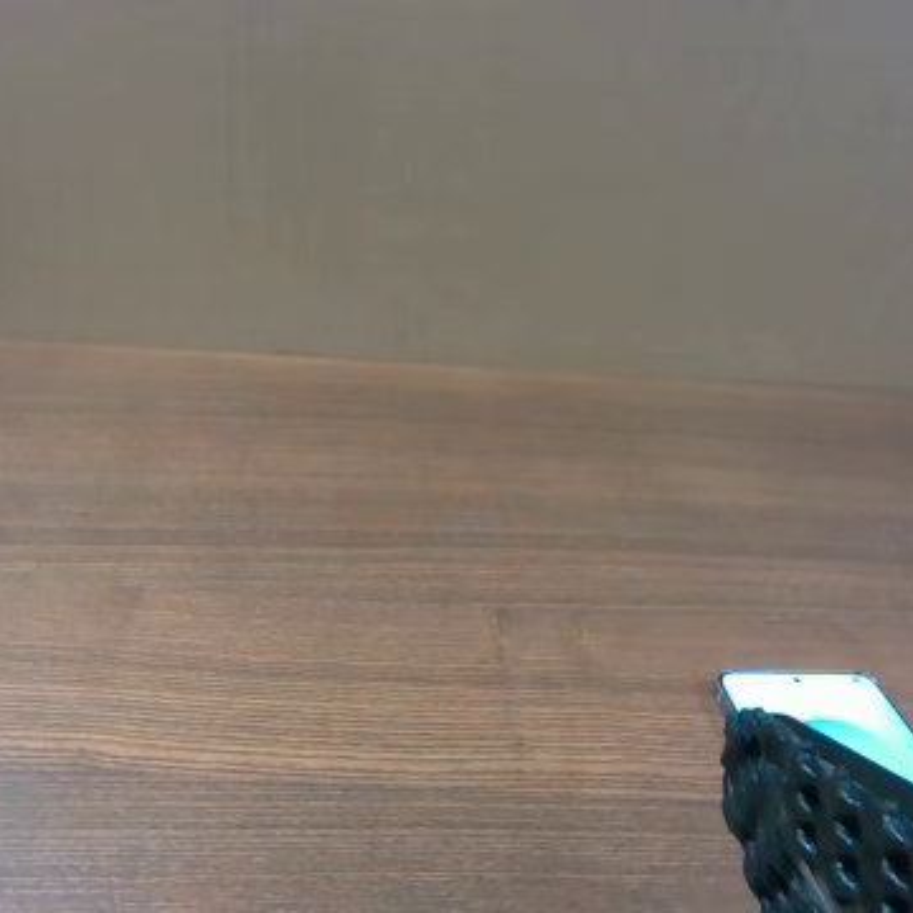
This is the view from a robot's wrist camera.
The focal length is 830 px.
**From the wrist camera view, is the phone at [840, 701] on the gripper's left side?
(A) No
(B) Yes**
(A)

**How far ahead of the fingertips is the phone at [840, 701], measured along the gripper's pointing direction?
(A) 39.3 cm
(B) 18.7 cm**
(B)

